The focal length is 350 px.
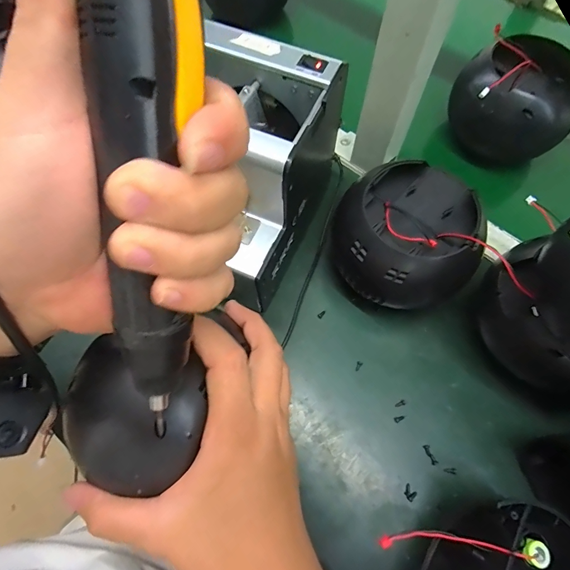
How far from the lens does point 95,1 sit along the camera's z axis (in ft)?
0.344

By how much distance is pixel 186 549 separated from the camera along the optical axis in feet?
0.577

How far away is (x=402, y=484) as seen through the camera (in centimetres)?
28.3

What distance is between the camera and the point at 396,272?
27.4 centimetres

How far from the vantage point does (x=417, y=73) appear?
0.292 metres

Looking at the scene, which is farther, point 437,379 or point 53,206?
point 437,379

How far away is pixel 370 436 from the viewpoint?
29.8 cm

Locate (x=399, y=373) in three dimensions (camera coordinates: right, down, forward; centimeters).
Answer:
(10.6, 8.3, 32.0)

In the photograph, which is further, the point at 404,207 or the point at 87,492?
the point at 404,207

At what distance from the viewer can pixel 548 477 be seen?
26.2 cm

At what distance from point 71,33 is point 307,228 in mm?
282

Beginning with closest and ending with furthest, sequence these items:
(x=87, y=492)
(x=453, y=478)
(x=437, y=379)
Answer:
(x=87, y=492) < (x=453, y=478) < (x=437, y=379)

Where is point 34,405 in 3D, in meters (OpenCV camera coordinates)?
(-0.120, 0.058, 0.169)

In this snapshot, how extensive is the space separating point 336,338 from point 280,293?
7.0 cm

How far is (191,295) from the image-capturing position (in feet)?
0.454

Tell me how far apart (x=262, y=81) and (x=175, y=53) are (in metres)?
0.203

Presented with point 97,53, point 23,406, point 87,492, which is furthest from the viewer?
point 87,492

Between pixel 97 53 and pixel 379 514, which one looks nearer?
pixel 97 53

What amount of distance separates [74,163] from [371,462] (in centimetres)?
29.3

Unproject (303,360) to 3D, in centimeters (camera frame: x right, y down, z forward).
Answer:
(1.8, 7.1, 32.7)

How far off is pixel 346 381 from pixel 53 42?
29.1cm

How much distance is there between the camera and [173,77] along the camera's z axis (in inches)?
4.30

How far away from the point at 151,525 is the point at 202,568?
0.034 meters
